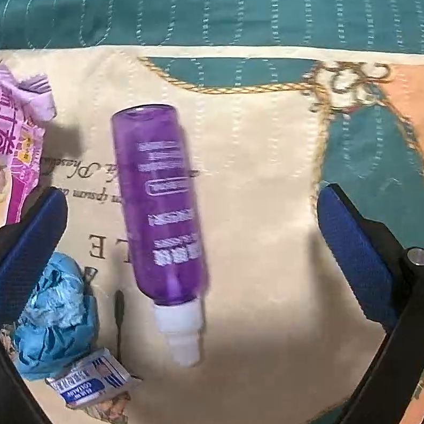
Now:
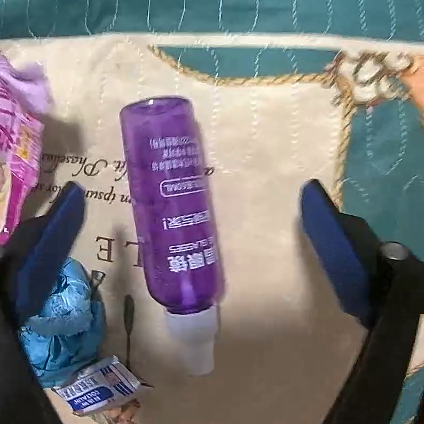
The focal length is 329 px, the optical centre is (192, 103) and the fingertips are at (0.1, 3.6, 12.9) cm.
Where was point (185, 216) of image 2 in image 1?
[169, 213]
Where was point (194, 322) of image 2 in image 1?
[180, 314]
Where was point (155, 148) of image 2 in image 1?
[142, 151]
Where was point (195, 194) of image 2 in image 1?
[179, 194]
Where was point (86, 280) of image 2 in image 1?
[79, 275]
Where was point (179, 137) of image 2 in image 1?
[165, 141]
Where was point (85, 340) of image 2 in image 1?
[78, 333]
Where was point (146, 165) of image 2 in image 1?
[134, 167]
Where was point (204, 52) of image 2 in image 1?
[190, 63]
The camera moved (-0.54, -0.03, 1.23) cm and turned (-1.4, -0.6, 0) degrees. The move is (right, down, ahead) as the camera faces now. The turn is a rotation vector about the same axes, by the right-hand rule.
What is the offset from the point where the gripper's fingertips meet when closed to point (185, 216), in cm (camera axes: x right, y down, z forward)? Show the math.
Same point in image 1: (169, 213)
Lens distortion: small
With the camera's turn undone = (169, 213) rotated by (1.4, 0.6, 0) degrees = (173, 204)
Parallax in x = 173 − 185 = -12 px
Pixels from centre = 173 − 192 = -19 px
Depth = (focal length × move right − pixels from centre × move ahead) ÷ parallax = (329 × (-0.54) − (-19) × 1.23) ÷ (-12) = (-177.66 − (-23.37)) ÷ (-12) = -154.29 ÷ (-12) = 12.9 cm
Right of the camera ≈ -0.3 cm
Down from the camera ≈ 4.6 cm
Offset = (right, down, depth) − fingertips = (-0.3, 4.6, 12.9) − (0.1, 3.6, 12.9) = (-0.4, 1.0, 0.0) cm
Between the fingers? yes
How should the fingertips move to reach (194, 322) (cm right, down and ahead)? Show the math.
Same point in image 1: (180, 314)
Lens distortion: too large to triangulate
Depth by eye ≈ 11.5 cm
Right of the camera ≈ 0.1 cm
Down from the camera ≈ 9.1 cm
Offset = (right, down, depth) − fingertips = (0.1, 9.1, 11.5) − (0.1, 3.6, 12.9) = (0.0, 5.5, -1.4) cm
Between the fingers? no
